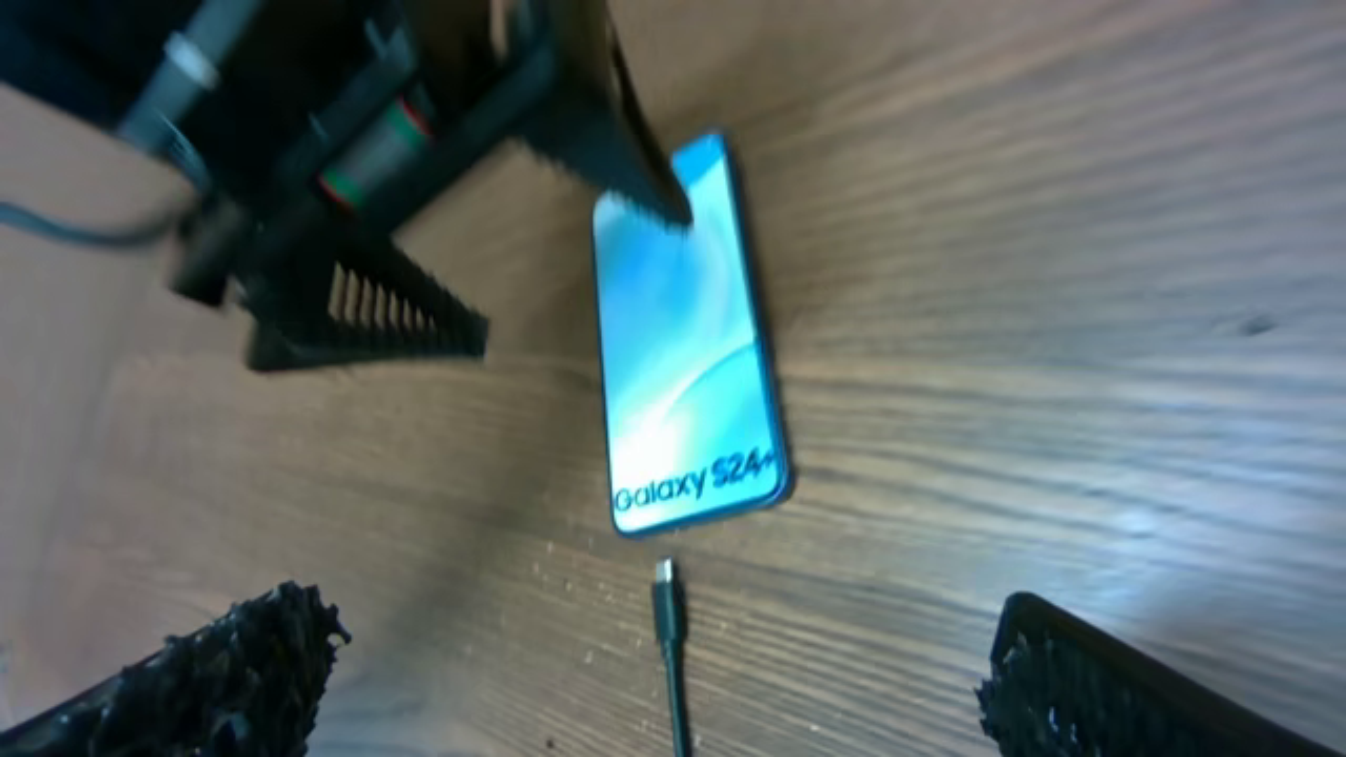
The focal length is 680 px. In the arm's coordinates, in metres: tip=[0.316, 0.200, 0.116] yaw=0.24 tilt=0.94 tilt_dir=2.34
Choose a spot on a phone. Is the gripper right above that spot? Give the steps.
Phone: pixel (699, 465)
Going straight down, the gripper lands at: (921, 621)
Gap right in the image ≈ -0.070 m
Gap up in the image ≈ 0.053 m
Image right, in the arm's axes = (cos(yaw), sin(yaw)) = (cos(0.24), sin(0.24)) = (0.971, 0.238)
Image up, in the arm's axes = (-sin(yaw), cos(yaw)) = (-0.238, 0.971)
Move = gap right × image right + gap up × image up = -0.070 × (0.971, 0.238) + 0.053 × (-0.238, 0.971) = (-0.081, 0.035) m
Goal = tip + move = (0.316, 0.200) + (-0.081, 0.035) = (0.235, 0.235) m
Length of the move = √((-0.081)² + 0.035²) = 0.088 m
Lined up (within 0.02 m)? 0.088 ≥ 0.02, so no
